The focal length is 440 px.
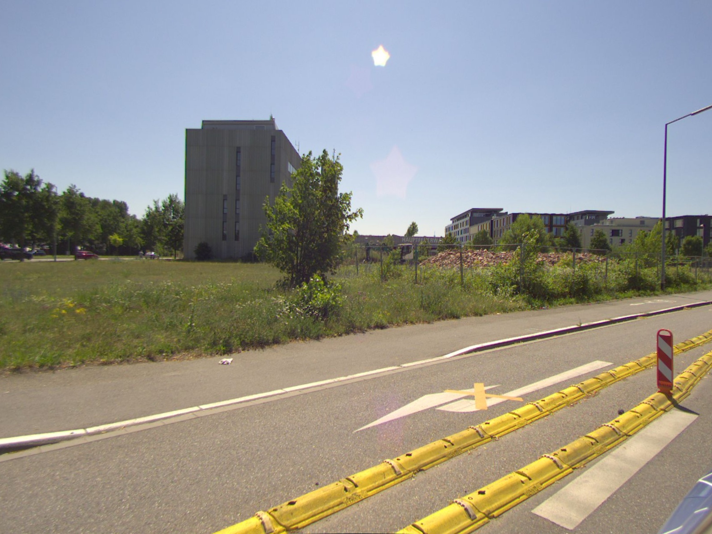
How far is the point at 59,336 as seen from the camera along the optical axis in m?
6.76

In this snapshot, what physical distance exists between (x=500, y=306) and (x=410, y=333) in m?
4.85

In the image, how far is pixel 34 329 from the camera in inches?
274

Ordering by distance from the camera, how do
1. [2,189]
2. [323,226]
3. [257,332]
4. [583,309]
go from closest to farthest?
[257,332]
[583,309]
[323,226]
[2,189]

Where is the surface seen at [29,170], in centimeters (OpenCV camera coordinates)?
(-3803, -1081, 5153)

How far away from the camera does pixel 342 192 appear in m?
16.6

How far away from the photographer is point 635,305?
50.9 ft

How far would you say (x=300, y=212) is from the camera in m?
16.2

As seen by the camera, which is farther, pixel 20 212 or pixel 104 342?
pixel 20 212

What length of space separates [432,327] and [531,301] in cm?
570

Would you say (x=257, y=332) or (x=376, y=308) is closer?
(x=257, y=332)

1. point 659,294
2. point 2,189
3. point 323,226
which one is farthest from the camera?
point 2,189

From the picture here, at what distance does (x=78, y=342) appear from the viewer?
6.56m

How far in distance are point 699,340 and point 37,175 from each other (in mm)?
62290

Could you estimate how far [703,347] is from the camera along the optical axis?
797cm

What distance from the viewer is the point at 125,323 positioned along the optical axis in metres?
7.83

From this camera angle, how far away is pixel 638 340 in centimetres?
875

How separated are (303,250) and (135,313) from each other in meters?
7.96

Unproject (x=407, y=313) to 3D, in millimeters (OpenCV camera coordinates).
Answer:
(1176, 1014, 10124)

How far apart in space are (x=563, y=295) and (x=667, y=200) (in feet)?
35.1

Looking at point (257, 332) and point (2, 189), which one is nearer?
point (257, 332)

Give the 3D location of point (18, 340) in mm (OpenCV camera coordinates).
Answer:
(-4811, 1001, 6338)

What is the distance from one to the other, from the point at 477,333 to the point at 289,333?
3695 millimetres
